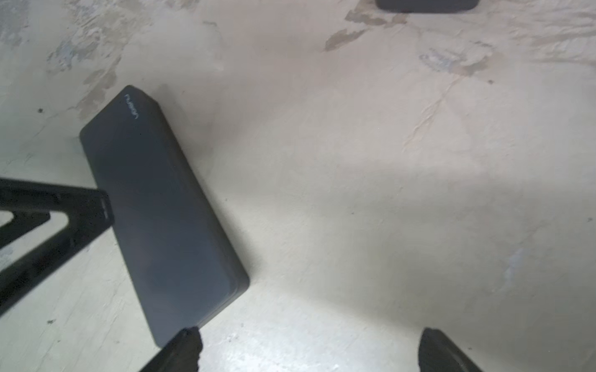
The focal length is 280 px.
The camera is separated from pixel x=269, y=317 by 20 centimeters.
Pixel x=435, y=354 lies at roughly 8 centimeters from the camera.
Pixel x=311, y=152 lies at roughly 22 centimeters from the camera.
